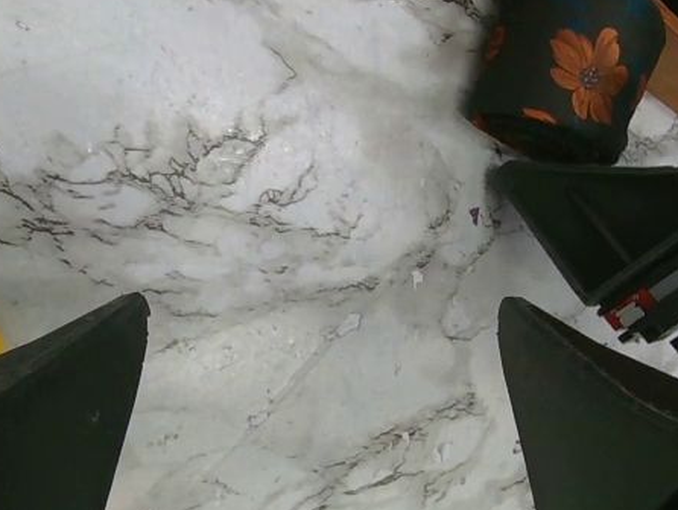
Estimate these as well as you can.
- the surface at 434,259 z-depth: 28 centimeters
- the surface at 427,357 z-depth: 29 centimeters
- the surface at 108,484 z-depth: 13 centimeters
